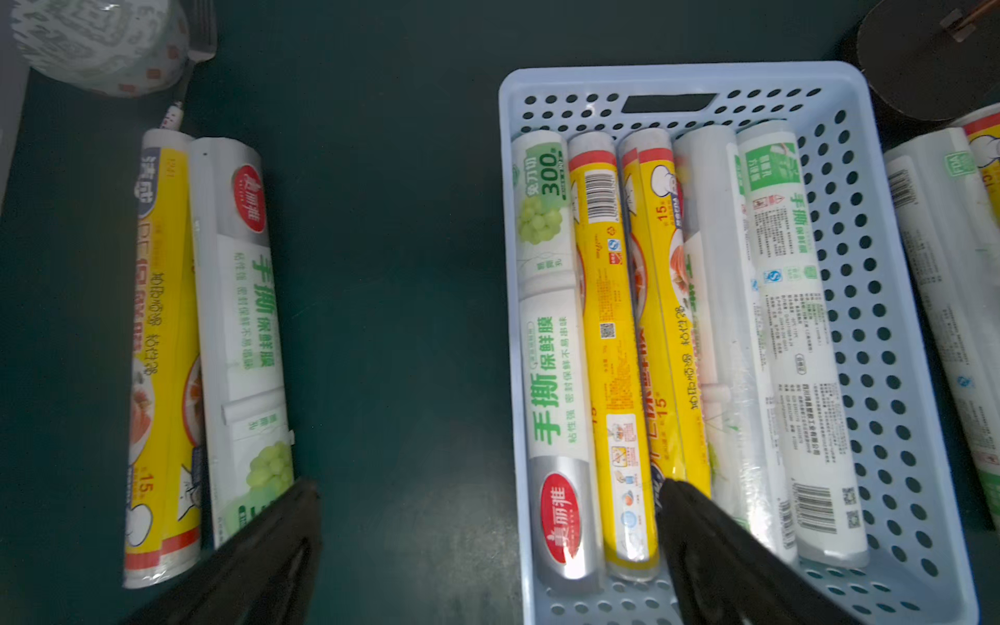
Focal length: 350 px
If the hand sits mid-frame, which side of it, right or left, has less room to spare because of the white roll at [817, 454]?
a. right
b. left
a. right
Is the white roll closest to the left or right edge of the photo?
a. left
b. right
b. right
